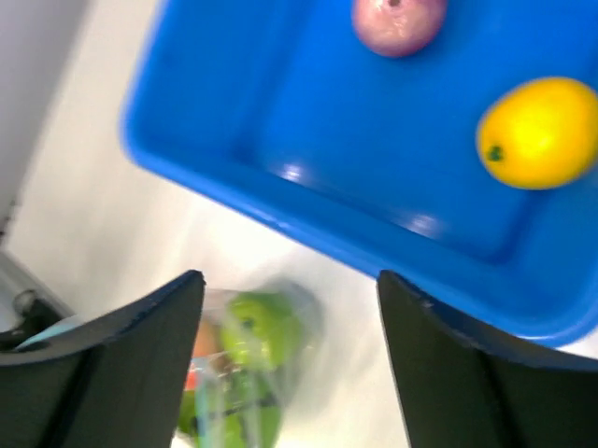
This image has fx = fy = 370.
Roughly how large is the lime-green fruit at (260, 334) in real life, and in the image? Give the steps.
Physical size: about 7.4 cm
Edges: (259, 368), (263, 293)
Apparent size = sqrt((263 - 259)^2 + (368 - 293)^2) = 75 px
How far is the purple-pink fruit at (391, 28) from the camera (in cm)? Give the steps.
Physical size: about 7.1 cm
Edges: (355, 28), (439, 28)
Apparent size = 439 - 355 = 84 px
Distance = focal length * physical size / apparent size = 370 * 7.1 / 84 = 31.3 cm
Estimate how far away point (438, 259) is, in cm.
27.9
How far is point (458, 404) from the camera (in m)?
0.077
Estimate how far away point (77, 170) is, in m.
0.545
